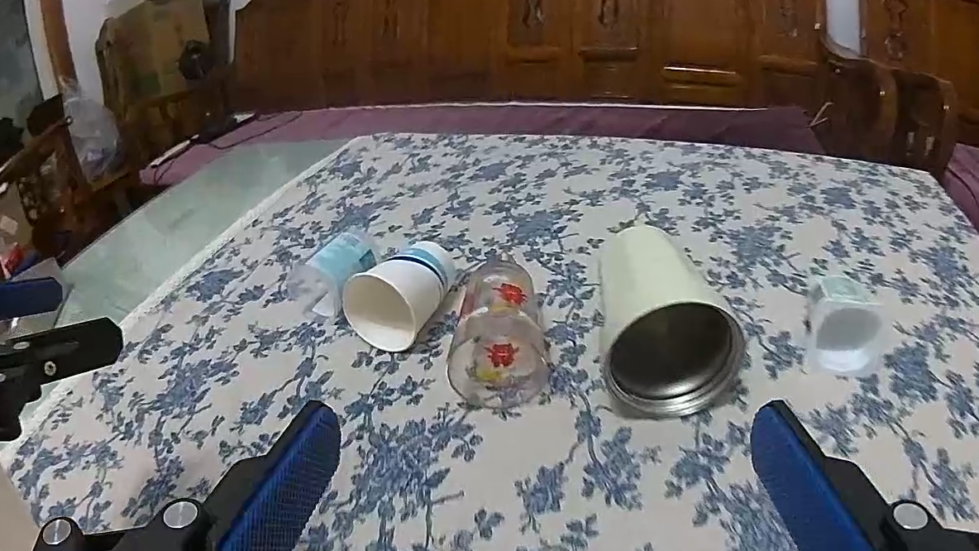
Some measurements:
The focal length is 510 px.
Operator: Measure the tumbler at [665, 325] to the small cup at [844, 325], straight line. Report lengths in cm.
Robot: 13.2
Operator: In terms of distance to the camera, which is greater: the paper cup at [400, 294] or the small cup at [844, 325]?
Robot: paper cup
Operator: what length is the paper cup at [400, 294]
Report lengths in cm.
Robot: 10.0
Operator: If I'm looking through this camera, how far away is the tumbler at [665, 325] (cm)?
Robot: 34.4
